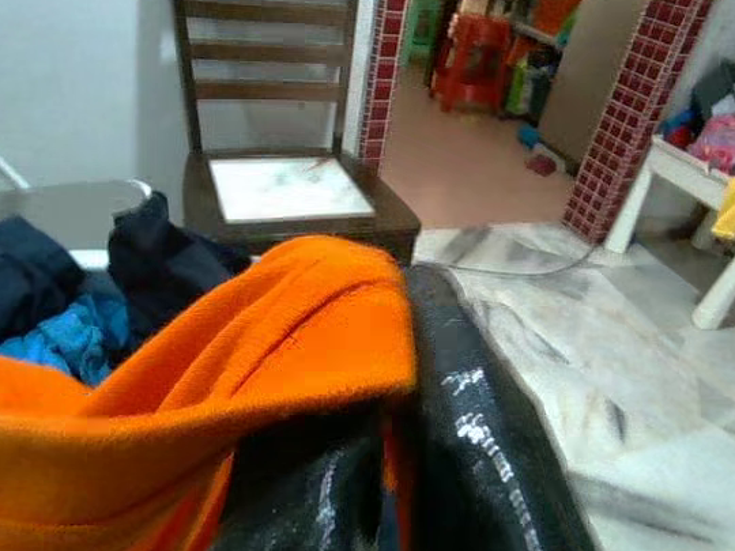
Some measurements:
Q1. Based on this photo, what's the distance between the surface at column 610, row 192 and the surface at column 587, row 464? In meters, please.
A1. Roughly 1.01 m

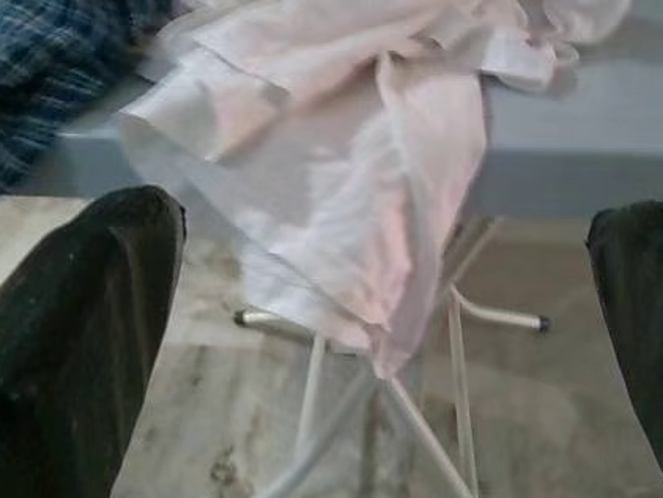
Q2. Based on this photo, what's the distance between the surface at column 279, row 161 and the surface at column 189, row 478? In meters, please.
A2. Roughly 0.86 m

